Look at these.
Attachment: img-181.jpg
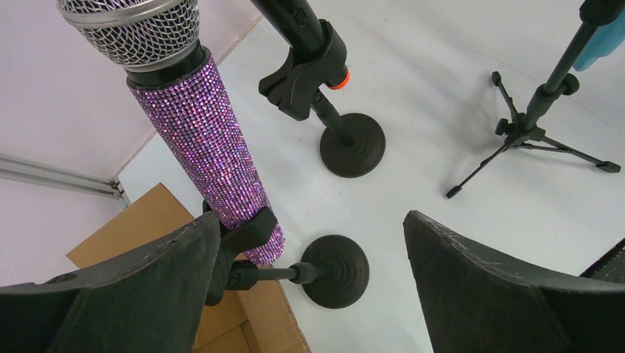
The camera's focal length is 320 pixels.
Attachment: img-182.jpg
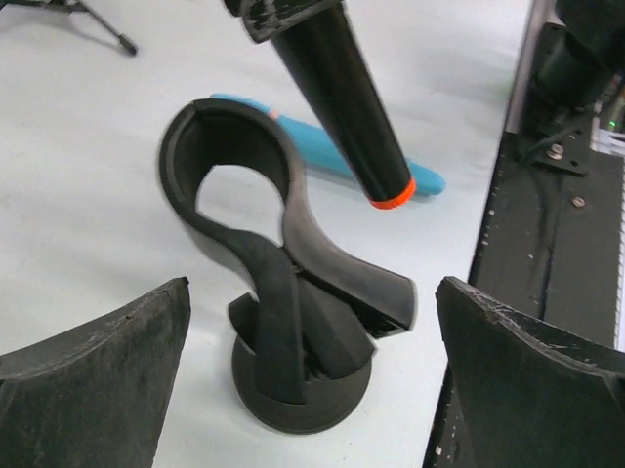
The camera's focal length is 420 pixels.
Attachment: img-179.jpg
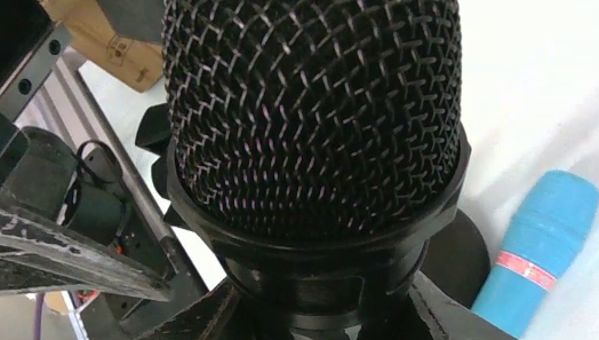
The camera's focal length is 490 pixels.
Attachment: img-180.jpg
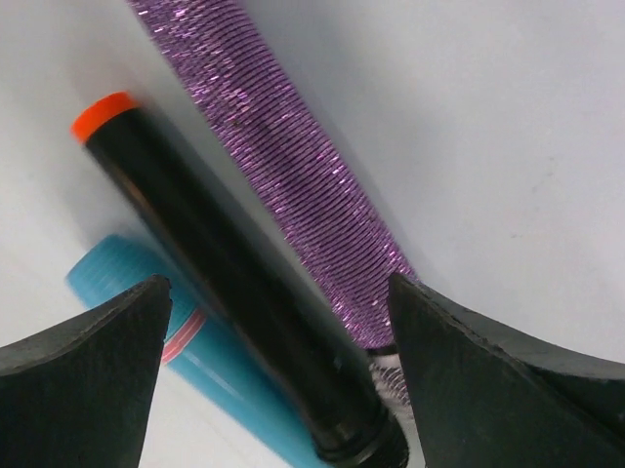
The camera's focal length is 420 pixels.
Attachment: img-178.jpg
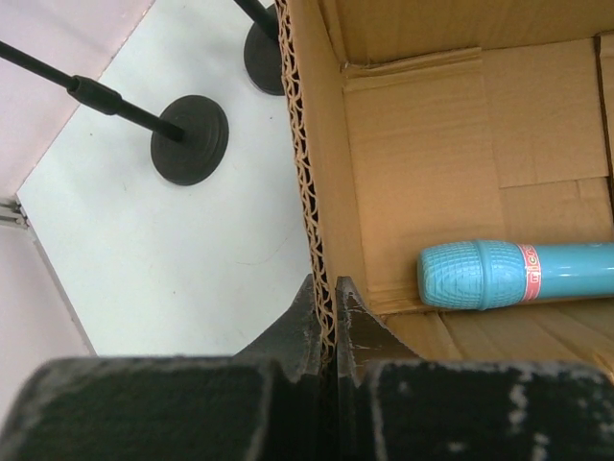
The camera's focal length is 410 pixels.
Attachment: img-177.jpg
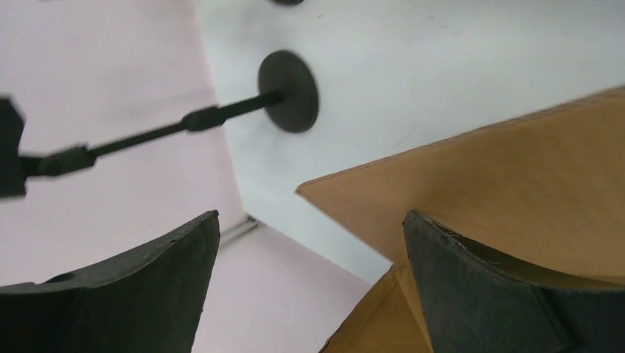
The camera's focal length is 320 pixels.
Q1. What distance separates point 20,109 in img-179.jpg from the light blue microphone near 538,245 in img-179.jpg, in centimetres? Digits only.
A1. 27.1

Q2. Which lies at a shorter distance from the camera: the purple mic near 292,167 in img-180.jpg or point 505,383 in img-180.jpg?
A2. point 505,383 in img-180.jpg

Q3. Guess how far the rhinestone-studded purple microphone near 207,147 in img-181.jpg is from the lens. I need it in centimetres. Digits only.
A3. 16.8

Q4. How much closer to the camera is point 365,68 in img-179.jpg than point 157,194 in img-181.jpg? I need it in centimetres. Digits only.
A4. 35.1

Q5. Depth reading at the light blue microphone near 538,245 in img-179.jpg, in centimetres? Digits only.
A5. 28.2

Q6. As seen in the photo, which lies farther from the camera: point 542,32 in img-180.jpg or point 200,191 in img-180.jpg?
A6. point 200,191 in img-180.jpg

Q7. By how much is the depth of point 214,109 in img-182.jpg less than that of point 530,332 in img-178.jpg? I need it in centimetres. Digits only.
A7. 7.8

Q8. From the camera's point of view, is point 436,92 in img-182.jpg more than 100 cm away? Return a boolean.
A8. false

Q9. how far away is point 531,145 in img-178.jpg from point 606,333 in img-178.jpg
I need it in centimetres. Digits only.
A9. 13.8

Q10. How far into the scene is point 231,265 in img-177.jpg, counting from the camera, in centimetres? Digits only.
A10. 63.9

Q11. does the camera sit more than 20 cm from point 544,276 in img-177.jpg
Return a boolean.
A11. false

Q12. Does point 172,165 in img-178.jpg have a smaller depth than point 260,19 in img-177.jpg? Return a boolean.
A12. false

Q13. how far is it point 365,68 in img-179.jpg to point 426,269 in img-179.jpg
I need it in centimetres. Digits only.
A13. 28.7

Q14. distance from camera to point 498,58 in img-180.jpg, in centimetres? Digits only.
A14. 17.1

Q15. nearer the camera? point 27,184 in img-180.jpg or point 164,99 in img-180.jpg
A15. point 164,99 in img-180.jpg

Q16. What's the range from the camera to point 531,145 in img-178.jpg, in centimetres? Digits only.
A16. 28.0

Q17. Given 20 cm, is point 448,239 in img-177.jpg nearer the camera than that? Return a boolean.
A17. true

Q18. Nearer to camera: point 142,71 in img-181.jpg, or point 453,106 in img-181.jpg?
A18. point 142,71 in img-181.jpg

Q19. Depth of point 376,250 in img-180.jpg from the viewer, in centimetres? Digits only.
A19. 18.0

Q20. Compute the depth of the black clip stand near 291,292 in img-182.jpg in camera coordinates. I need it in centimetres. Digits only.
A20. 12.3

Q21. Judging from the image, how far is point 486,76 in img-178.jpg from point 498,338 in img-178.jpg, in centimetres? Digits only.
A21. 18.3

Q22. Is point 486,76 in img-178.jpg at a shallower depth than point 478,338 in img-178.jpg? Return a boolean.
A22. false

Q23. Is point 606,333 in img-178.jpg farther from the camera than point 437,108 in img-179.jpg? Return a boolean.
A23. true

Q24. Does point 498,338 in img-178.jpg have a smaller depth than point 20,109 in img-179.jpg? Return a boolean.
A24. false

